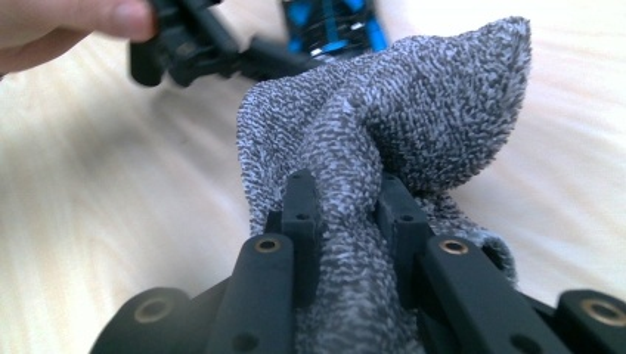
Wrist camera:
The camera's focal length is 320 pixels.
Operator: What distance separates the surface at (527,139) from the camera (centimeters)? Tell me briefly.
Robot: Roughly 16.2 centimetres.
Operator: What distance separates the surface at (552,149) from the camera (centimeters)? Tell me briefly.
Robot: Roughly 15.7 centimetres.
Operator: What distance separates the surface at (536,161) from the camera (centimeters)? Tell me briefly.
Robot: Roughly 15.5 centimetres.
